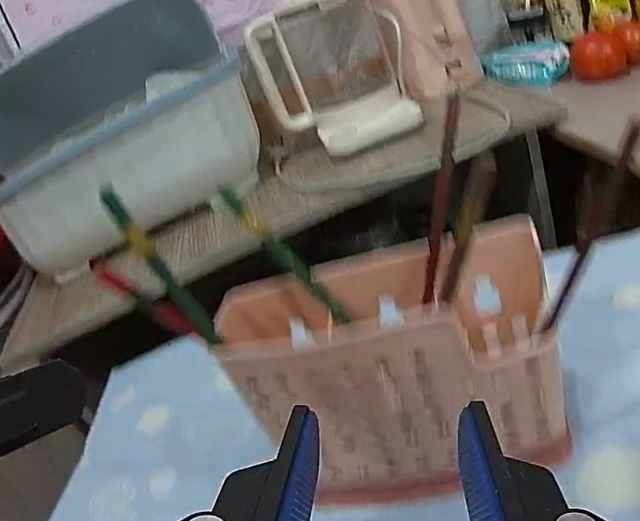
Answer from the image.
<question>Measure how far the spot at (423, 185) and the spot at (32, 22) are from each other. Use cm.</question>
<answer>71.1 centimeters</answer>
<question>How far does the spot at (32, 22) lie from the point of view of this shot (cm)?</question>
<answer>79.8 centimeters</answer>
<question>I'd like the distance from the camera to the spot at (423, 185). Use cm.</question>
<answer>79.7 centimeters</answer>
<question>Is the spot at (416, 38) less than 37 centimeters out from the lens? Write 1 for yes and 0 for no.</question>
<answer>0</answer>
